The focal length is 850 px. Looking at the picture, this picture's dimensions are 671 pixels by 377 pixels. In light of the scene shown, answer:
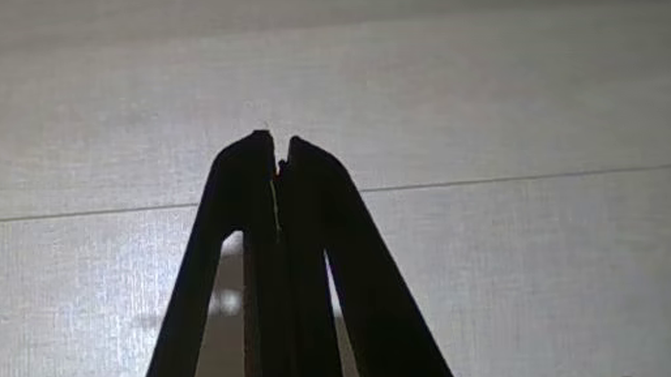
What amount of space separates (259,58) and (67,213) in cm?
18.6

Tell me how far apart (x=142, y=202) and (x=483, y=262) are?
254 mm

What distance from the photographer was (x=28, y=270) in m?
0.598

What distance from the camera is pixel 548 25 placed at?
2.229ft

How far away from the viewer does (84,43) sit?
2.058 feet

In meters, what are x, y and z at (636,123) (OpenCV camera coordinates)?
(0.221, -0.048, 0.678)

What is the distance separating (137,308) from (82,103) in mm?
159

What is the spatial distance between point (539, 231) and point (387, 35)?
0.185 m

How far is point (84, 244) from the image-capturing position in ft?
1.990

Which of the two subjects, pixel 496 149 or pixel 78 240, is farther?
pixel 496 149

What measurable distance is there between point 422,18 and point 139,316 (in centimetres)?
31.0

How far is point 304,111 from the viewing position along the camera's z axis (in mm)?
644

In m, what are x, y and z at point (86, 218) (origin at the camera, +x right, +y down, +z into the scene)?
(-0.185, 0.022, 0.610)

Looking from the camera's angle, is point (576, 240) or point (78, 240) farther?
point (576, 240)

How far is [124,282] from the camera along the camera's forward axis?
0.607 metres

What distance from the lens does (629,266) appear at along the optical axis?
2.170ft

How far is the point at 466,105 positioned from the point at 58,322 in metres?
0.345

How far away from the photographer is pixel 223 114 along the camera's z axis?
635mm

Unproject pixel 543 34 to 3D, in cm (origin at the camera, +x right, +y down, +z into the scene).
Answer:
(15.4, -11.6, 67.8)

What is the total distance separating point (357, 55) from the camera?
65.5 cm
